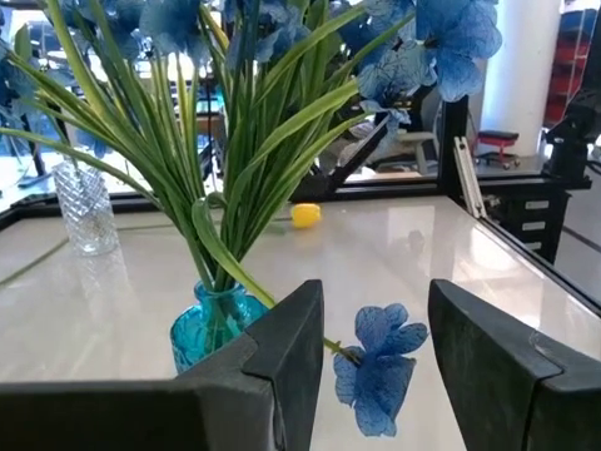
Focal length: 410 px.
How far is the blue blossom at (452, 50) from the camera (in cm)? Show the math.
Physical size ≈ 2.1 cm
Edge pixels: (427, 50), (497, 50)
Size in the image = 497 - 427 = 70 px
Distance = focal length · physical size / size in the image = 410 · 2.1 / 70 = 12.3 cm
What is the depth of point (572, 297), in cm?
41.6
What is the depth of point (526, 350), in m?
0.067
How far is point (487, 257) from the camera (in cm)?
51.4
